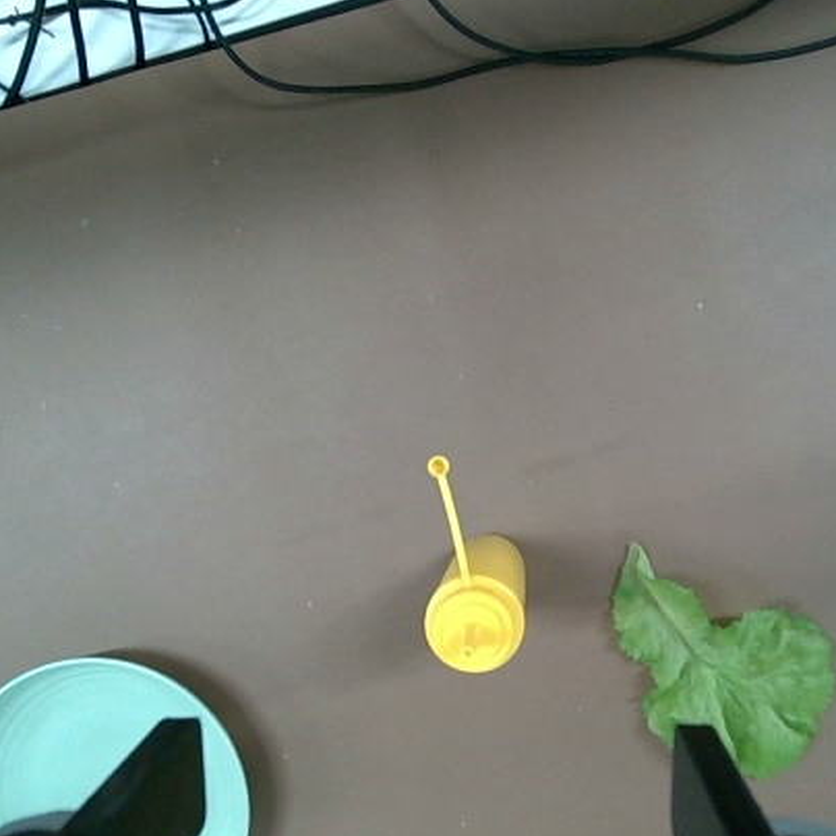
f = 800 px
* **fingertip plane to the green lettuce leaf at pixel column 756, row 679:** 326 mm
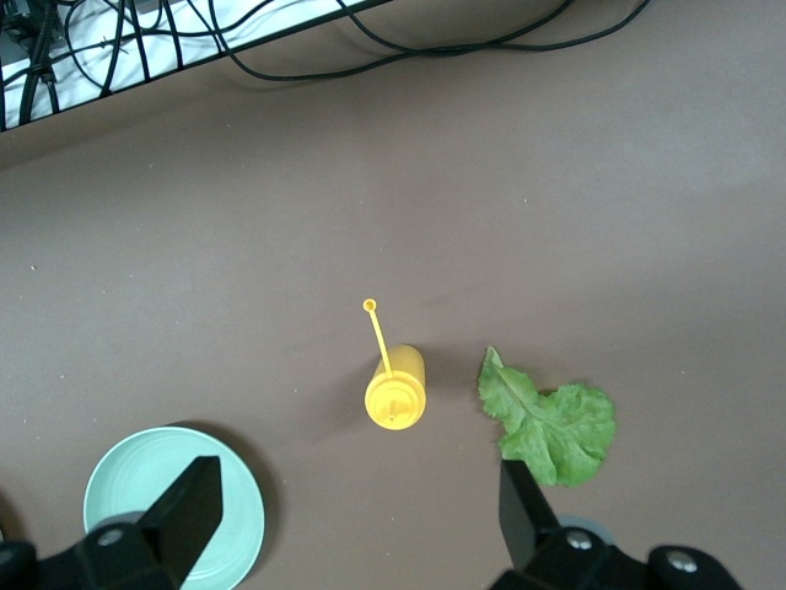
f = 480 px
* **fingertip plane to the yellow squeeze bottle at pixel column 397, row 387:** 194 mm
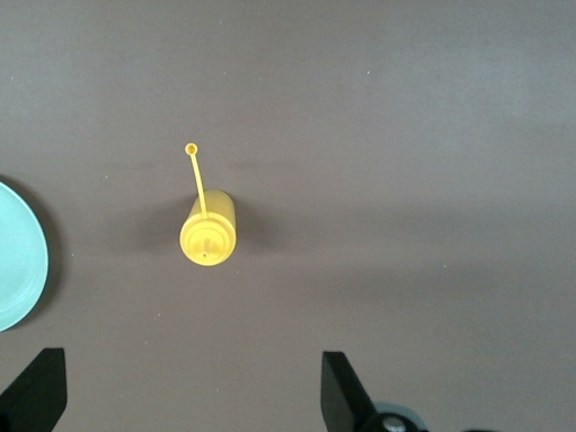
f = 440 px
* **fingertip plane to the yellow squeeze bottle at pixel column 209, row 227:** 197 mm
